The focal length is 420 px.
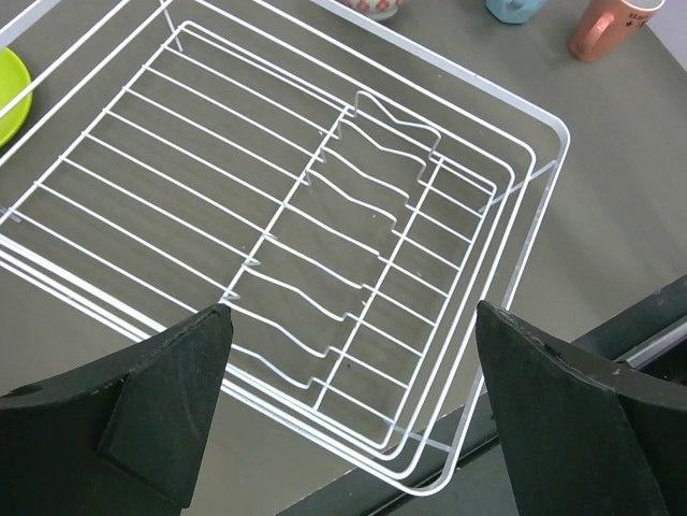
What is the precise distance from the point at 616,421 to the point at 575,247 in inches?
16.77

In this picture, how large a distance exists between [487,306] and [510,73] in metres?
0.47

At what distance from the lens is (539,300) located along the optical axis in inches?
16.38

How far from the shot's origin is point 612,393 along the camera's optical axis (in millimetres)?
70

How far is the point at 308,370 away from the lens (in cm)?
35.4

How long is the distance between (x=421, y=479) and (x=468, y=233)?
0.23 m

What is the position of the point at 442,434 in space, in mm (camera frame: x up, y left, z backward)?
(-153, -81, -363)

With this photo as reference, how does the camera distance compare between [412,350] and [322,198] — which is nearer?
[412,350]

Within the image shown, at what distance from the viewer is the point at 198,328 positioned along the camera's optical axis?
119 millimetres

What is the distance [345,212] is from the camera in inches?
16.09

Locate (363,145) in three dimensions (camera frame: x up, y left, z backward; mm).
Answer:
(118, -15, -438)

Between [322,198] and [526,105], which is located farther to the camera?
[322,198]

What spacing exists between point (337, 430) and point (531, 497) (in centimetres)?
25.7

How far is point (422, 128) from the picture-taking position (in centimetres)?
46.0

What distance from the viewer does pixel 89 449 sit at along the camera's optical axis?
72mm

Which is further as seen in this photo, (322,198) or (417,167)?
(417,167)

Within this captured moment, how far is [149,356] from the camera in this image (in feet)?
0.32

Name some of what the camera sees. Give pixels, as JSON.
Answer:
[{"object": "light-blue mug", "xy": [515, 10]}]
